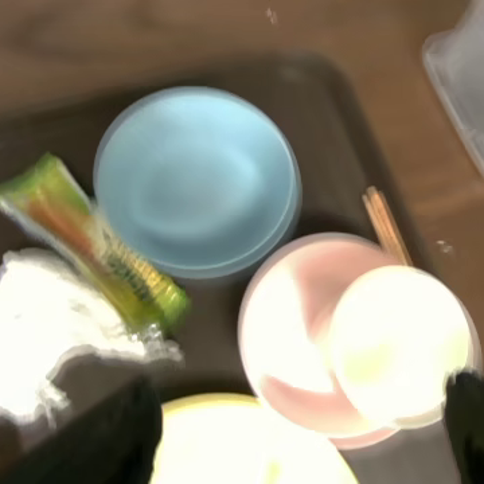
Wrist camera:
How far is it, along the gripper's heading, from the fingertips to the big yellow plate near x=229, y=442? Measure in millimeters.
116 mm
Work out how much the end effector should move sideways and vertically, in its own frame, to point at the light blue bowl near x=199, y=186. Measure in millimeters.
Left 68 mm, down 28 mm
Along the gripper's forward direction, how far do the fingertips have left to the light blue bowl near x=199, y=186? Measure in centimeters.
22.4 cm
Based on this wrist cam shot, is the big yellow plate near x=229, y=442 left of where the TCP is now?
Yes
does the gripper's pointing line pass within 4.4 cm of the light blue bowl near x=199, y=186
No
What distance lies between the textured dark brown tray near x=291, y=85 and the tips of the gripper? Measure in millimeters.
297 mm
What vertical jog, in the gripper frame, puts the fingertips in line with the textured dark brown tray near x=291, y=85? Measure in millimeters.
Up 32 mm
